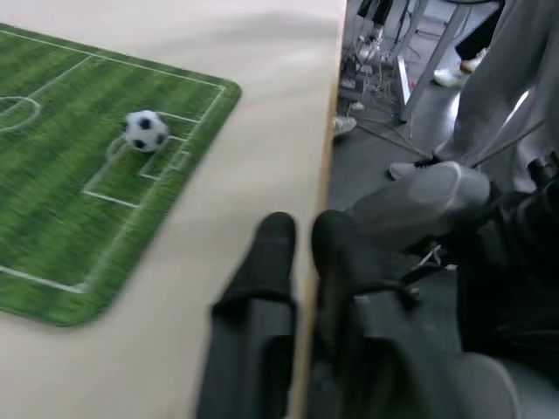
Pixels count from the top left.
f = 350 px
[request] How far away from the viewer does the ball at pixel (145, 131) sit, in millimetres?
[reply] approximately 187 millimetres
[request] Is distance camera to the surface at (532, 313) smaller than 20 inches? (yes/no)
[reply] yes
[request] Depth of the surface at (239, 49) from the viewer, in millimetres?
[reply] approximately 311 millimetres
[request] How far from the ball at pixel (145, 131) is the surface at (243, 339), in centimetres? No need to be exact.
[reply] approximately 15 centimetres
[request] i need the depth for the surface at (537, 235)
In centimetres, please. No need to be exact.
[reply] approximately 26 centimetres
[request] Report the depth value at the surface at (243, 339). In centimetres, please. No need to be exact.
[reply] approximately 7 centimetres
